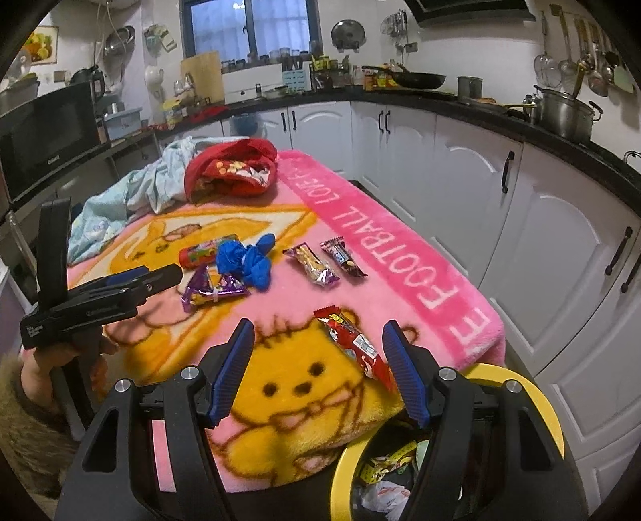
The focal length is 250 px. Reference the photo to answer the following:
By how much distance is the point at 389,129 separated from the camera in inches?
41.86

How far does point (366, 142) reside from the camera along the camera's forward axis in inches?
52.87

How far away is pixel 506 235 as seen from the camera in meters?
0.575

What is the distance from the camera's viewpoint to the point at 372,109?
1139mm

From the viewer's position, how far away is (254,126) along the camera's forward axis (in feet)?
4.163

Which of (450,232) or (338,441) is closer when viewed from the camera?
(338,441)

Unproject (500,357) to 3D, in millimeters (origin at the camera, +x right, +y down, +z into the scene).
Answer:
(232, 121, 233)

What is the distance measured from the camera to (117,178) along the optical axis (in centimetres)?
114.1

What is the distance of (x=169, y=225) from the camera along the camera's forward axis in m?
0.445

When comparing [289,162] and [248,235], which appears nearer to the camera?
[248,235]

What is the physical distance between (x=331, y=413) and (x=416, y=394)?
0.402ft

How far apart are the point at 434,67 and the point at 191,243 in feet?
5.736

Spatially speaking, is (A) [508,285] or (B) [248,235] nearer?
(B) [248,235]

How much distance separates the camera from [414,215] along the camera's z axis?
1.104m

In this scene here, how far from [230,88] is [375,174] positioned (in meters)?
1.361

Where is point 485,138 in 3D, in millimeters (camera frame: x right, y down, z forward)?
(502, -374, 539)

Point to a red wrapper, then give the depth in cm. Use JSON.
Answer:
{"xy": [352, 346], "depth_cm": 20.3}

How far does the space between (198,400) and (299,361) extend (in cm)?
15.1
